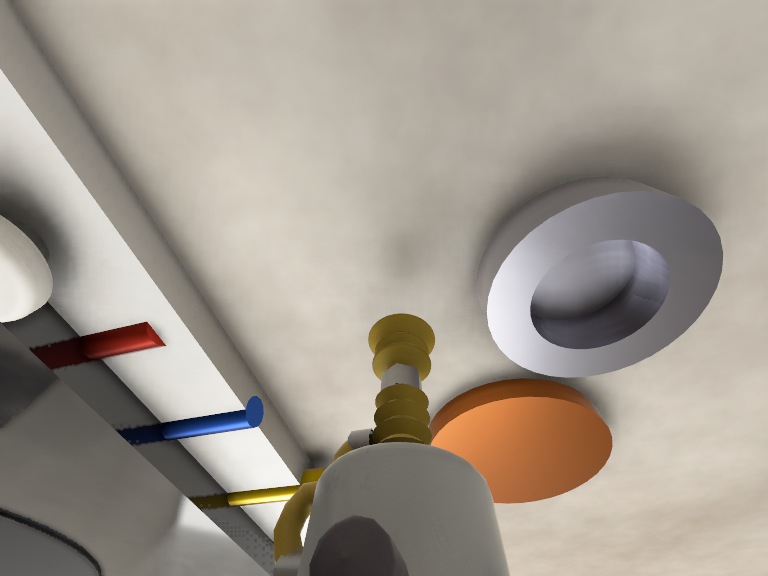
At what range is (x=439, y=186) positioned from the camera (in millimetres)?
122

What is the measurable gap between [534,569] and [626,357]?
0.267 metres

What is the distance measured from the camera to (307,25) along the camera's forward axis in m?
0.100

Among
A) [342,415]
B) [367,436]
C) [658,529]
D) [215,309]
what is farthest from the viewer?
[658,529]

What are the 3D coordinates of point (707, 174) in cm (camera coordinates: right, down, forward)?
(11.5, -4.0, 11.6)

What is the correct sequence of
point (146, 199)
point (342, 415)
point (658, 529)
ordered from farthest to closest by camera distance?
point (658, 529) > point (342, 415) > point (146, 199)

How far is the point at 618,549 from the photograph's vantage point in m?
0.262

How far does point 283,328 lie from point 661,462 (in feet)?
0.788

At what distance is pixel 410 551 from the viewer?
0.050 m

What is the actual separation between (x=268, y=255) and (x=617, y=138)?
13.7 centimetres

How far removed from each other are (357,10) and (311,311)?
0.369ft

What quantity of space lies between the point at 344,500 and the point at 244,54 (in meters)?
0.127

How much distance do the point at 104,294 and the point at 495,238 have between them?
6.21 inches

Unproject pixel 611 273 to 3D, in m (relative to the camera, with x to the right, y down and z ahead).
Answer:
(0.095, -0.006, 0.138)

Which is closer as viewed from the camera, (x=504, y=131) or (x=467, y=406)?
(x=504, y=131)

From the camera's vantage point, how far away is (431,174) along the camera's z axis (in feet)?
0.395

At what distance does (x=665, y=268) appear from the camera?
0.380 feet

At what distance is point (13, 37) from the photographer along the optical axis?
0.322 feet

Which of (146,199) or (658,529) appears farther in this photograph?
(658,529)

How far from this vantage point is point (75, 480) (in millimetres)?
175

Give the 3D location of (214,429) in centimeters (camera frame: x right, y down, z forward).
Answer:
(-8.7, 7.3, 16.8)

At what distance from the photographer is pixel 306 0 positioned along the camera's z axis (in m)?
0.097
